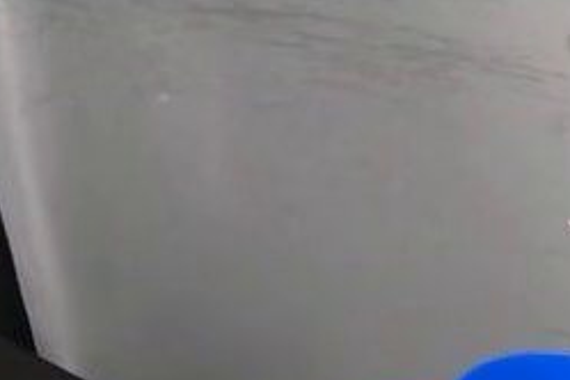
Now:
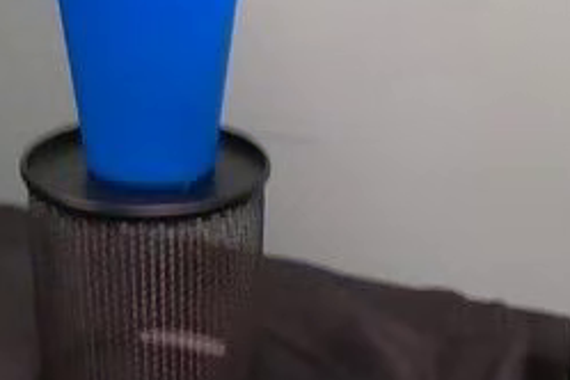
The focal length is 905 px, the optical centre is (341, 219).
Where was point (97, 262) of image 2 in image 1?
out of view
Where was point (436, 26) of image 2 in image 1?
out of view
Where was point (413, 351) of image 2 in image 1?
out of view
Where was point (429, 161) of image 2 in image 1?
out of view
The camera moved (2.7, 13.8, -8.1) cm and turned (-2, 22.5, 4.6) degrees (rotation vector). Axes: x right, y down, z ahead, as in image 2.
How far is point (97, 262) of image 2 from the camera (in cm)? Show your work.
Match in image 1: out of view, so can't triangulate
Estimated depth: about 28.2 cm
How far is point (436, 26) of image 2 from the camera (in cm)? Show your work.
Match in image 1: out of view, so can't triangulate
Estimated depth: about 68.9 cm
